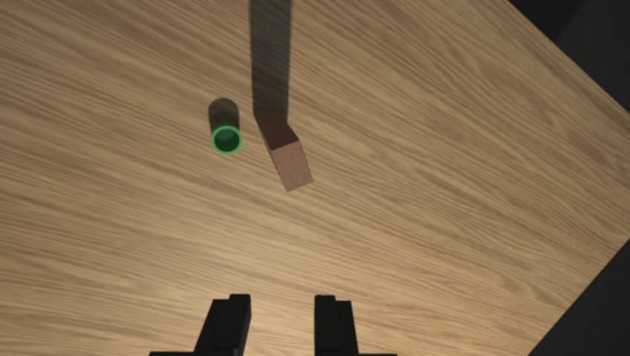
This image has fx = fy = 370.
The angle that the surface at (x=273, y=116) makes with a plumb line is 0 deg.
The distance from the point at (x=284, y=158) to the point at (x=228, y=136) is 14 centimeters.
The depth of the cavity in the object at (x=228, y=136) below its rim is 2 centimeters.
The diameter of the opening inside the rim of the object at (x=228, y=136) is 3 centimeters.
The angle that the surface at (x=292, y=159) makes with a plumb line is 90 deg.
